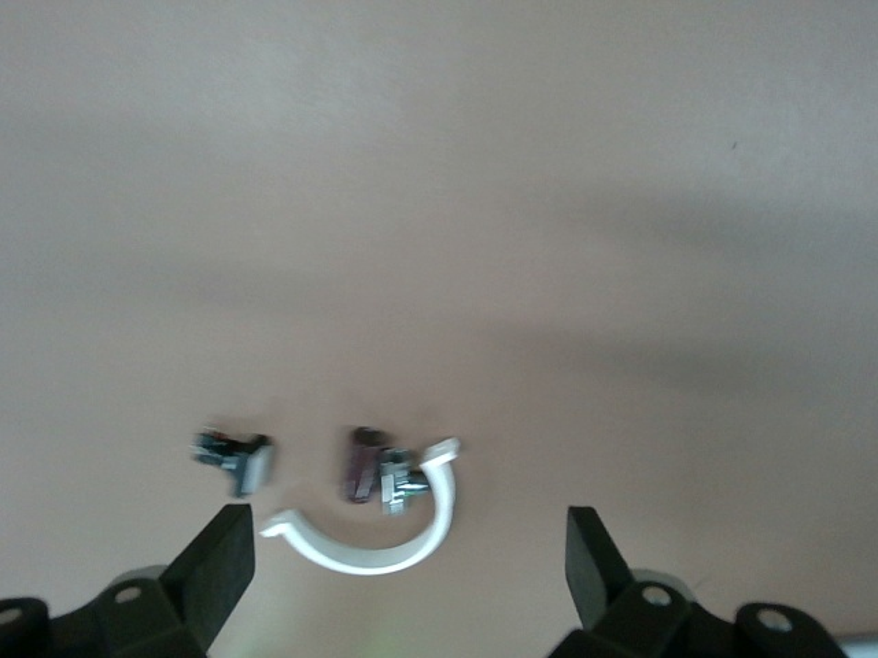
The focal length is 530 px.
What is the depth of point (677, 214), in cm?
37.8
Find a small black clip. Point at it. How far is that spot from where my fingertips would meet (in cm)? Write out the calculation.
Where the fingertips would meet: at (409, 535), depth ~ 16.4 cm
Small black clip: at (235, 457), depth ~ 45.9 cm
Ahead = object depth - fingertip depth = 45.9 - 16.4 = 29.5 cm
Right of the fingertips ~ -17.0 cm
Down from the fingertips ~ 4.4 cm
Total distance = sqrt(ahead**2 + right**2 + down**2) = sqrt(29.5**2 + (-17.0)**2 + 4.4**2) = 34.3 cm
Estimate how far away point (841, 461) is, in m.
0.431
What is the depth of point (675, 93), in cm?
35.2
